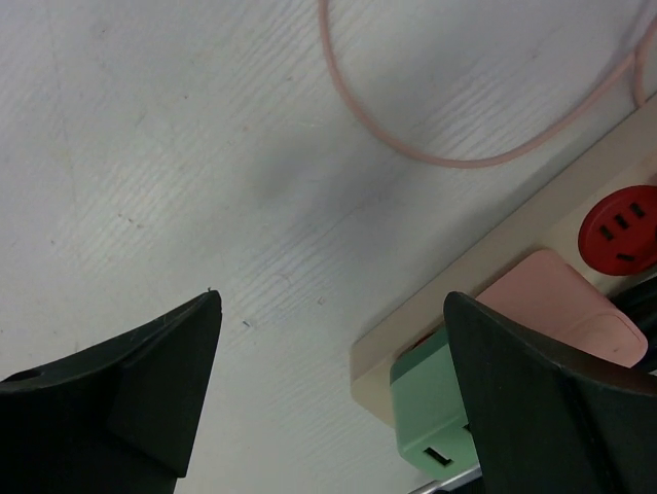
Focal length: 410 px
How much distance separates the camera from pixel (181,45)?
[A] 112 millimeters
[B] 162 millimeters

[B] 162 millimeters

How far back from the lens is pixel (543,45)?
[A] 102 millimeters
[B] 343 millimeters
[C] 229 millimeters
[D] 153 millimeters

[D] 153 millimeters

If I'm looking through this camera, how far away is pixel (181,289)?
[A] 298 millimeters
[B] 209 millimeters

[B] 209 millimeters

In this image, is pixel (413,324) over 100 millimeters away from the camera?
[A] No
[B] Yes

[B] Yes

How far off is pixel (523,401) from pixel (181,45)?
[A] 171 millimeters
[B] 38 millimeters
[C] 80 millimeters
[D] 363 millimeters

[A] 171 millimeters

